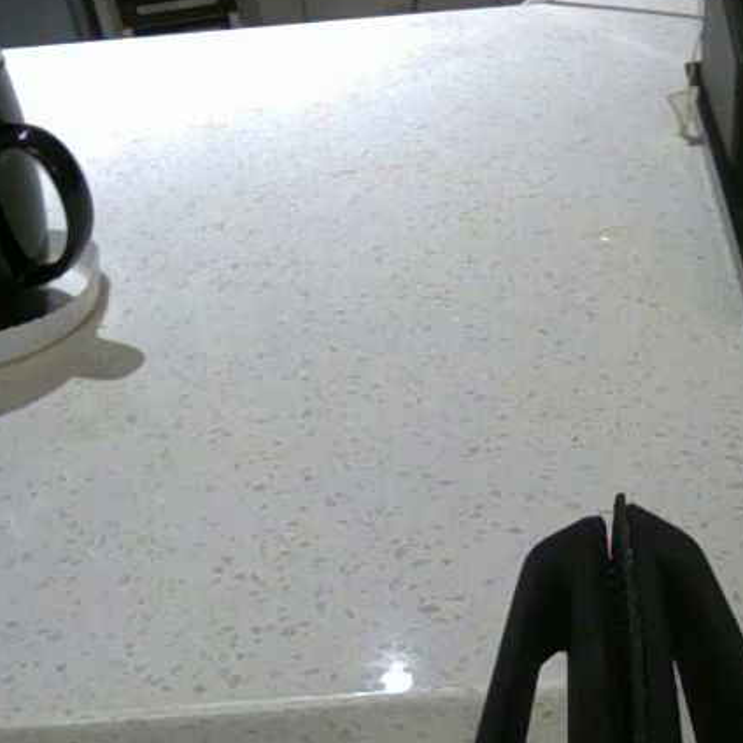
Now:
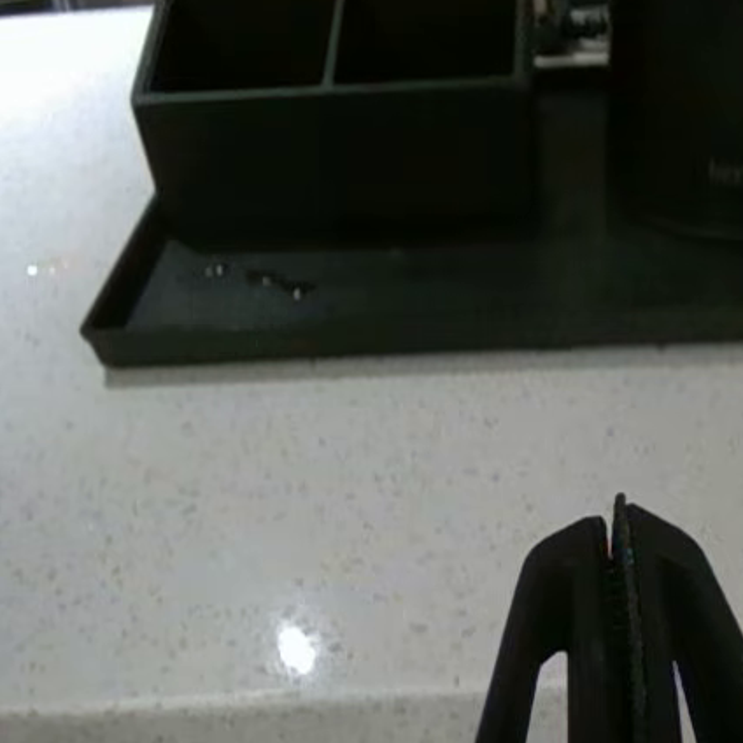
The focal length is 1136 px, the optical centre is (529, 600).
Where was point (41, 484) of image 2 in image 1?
out of view
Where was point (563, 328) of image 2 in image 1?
out of view
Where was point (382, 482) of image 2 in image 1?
out of view
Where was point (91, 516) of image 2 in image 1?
out of view
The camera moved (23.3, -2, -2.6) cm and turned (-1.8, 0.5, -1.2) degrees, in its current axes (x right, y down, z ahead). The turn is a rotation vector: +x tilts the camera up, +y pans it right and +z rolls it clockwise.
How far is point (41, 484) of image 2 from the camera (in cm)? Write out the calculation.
Match in image 1: out of view, so can't triangulate
Depth: about 37.2 cm
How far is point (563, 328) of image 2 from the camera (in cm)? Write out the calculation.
Match in image 1: out of view, so can't triangulate
Depth: about 41.0 cm
